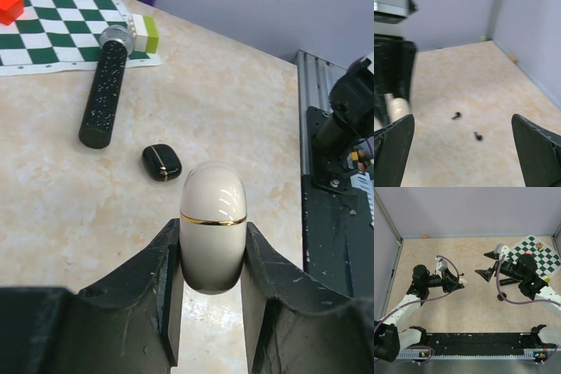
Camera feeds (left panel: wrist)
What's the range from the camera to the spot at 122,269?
I'd estimate 9.3cm.
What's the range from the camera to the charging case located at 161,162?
I'd estimate 42.7cm.
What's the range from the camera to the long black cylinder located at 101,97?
I'd estimate 44.9cm.
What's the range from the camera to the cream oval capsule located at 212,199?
I'd estimate 10.6cm.
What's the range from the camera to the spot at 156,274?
I'd estimate 8.9cm.
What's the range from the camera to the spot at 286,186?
I'd estimate 49.5cm.
